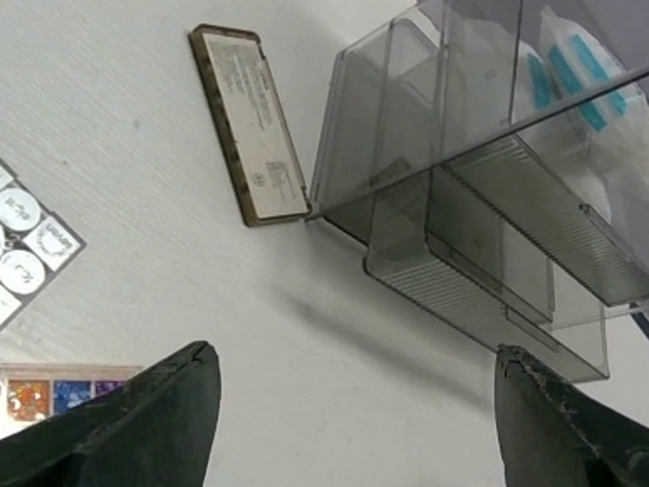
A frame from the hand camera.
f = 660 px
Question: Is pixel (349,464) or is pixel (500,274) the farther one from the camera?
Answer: pixel (500,274)

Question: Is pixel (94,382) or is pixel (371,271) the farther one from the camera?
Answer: pixel (371,271)

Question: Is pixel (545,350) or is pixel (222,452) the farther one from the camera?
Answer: pixel (545,350)

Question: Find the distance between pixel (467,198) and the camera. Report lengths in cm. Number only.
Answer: 43.8

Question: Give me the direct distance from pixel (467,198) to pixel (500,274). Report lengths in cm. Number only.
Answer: 10.2

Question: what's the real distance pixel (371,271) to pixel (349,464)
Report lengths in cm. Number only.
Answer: 12.9

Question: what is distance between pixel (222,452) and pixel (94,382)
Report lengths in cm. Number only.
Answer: 8.2

